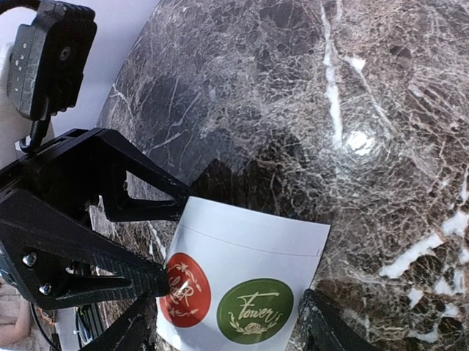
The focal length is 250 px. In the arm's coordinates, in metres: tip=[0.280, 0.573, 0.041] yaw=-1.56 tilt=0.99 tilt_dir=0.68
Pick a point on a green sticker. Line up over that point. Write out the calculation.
Green sticker: at (255, 311)
Spot straight below the gripper: (228, 303)
Offset right in the image: about 0.012 m
Offset up in the image: about -0.002 m
Image right, in the arm's axes = (cos(yaw), sin(yaw)) = (cos(-1.56), sin(-1.56)) = (0.011, -1.000)
Image up, in the arm's axes = (-sin(yaw), cos(yaw)) = (1.000, 0.011)
Move = offset right * image right + offset up * image up = 0.012 * (0.011, -1.000) + (-0.002) * (1.000, 0.011) = (-0.002, -0.012) m
Target = tip + move = (0.280, 0.573) + (-0.002, -0.012) = (0.278, 0.561) m
Length of the move = sqrt((-0.002)^2 + (-0.012)^2) = 0.012 m
Already lined up (within 0.02 m)? 0.012 < 0.02, so yes
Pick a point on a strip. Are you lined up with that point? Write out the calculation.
Strip: at (249, 241)
Spot straight below the gripper: (228, 303)
Offset right in the image: about 0.012 m
Offset up in the image: about 0.026 m
Image right, in the arm's axes = (cos(yaw), sin(yaw)) = (cos(-1.56), sin(-1.56)) = (0.011, -1.000)
Image up, in the arm's axes = (-sin(yaw), cos(yaw)) = (1.000, 0.011)
Move = offset right * image right + offset up * image up = 0.012 * (0.011, -1.000) + 0.026 * (1.000, 0.011) = (0.026, -0.012) m
Target = tip + move = (0.280, 0.573) + (0.026, -0.012) = (0.306, 0.561) m
Length of the move = sqrt(0.026^2 + (-0.012)^2) = 0.029 m
Lined up (within 0.02 m)? 0.029 >= 0.02, so no
